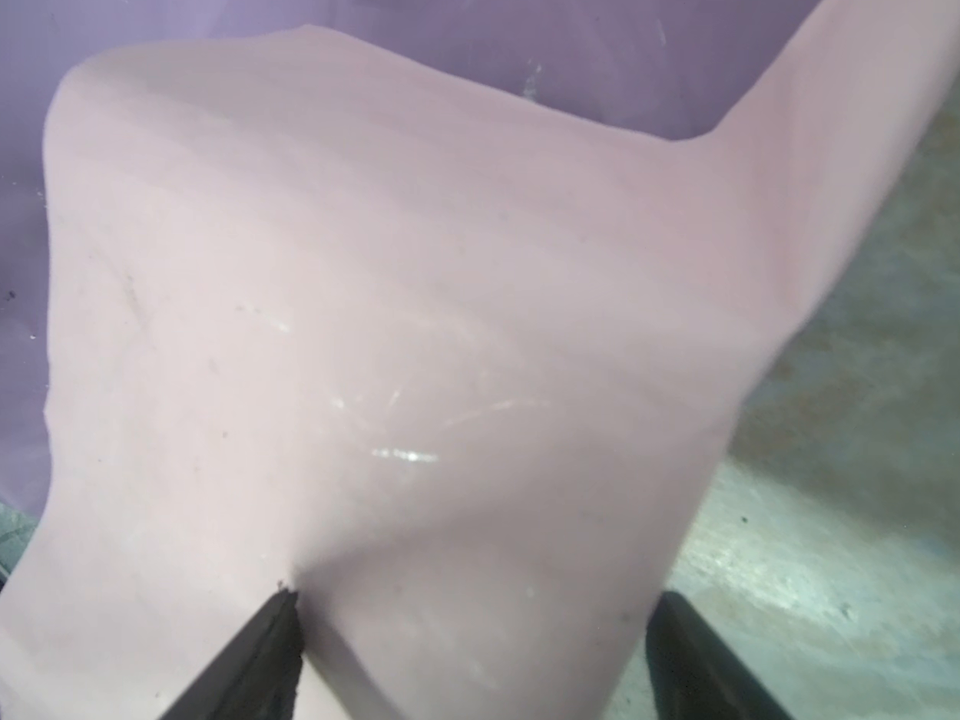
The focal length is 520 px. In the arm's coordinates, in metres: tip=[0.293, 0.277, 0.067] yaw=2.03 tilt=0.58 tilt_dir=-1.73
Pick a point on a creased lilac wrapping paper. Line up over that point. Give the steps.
Creased lilac wrapping paper: at (630, 24)
Going straight down, the gripper lands at: (582, 493)
Error right in the picture ≈ 0.009 m
Error up in the picture ≈ 0.113 m
Picture right, in the arm's axes = (cos(yaw), sin(yaw)) = (cos(2.03), sin(2.03)) = (-0.443, 0.896)
Picture up, in the arm's axes = (-sin(yaw), cos(yaw)) = (-0.896, -0.443)
Move = error right × picture right + error up × picture up = 0.009 × (-0.443, 0.896) + 0.113 × (-0.896, -0.443) = (-0.105, -0.042) m
Goal = tip + move = (0.293, 0.277) + (-0.105, -0.042) = (0.188, 0.235) m
Length of the move = √((-0.105)² + (-0.042)²) = 0.113 m
Already lined up (within 0.02 m)? 0.113 ≥ 0.02, so no
